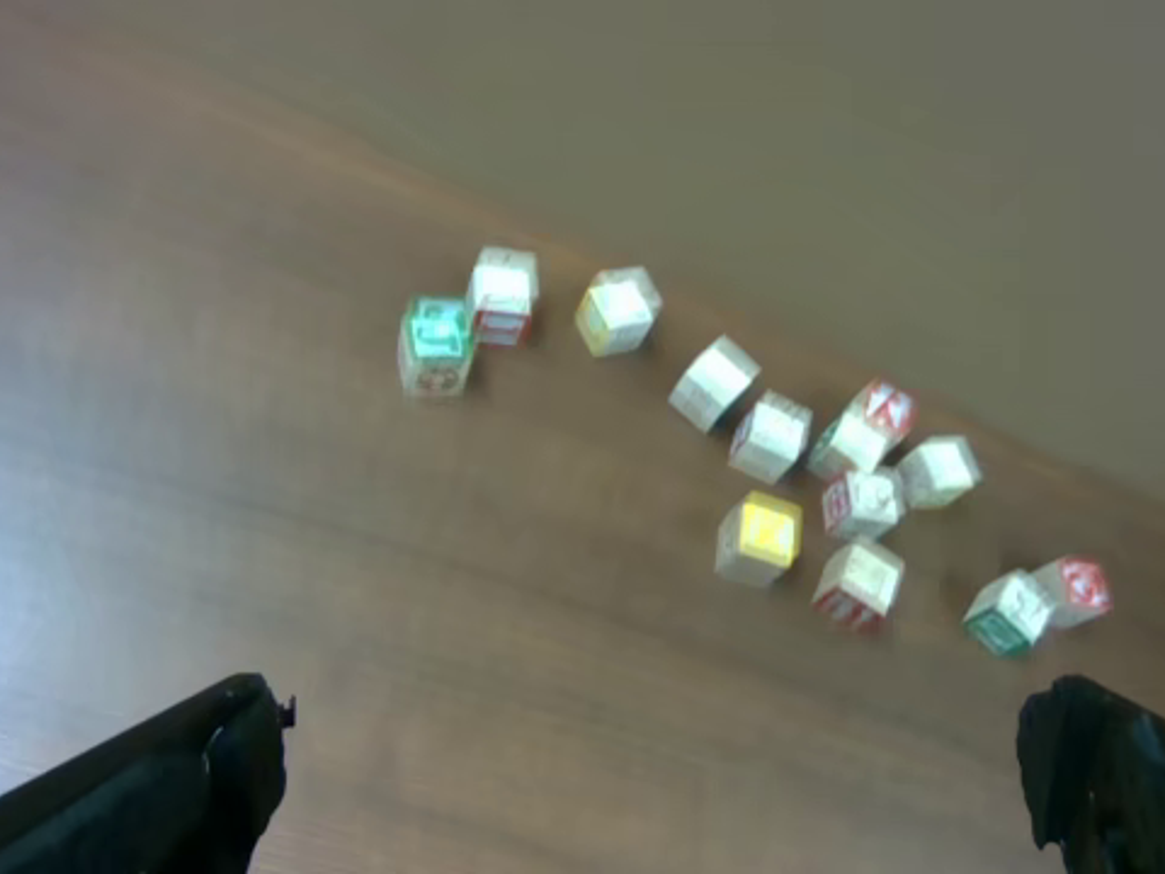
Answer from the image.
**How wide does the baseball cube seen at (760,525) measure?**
3.9 cm

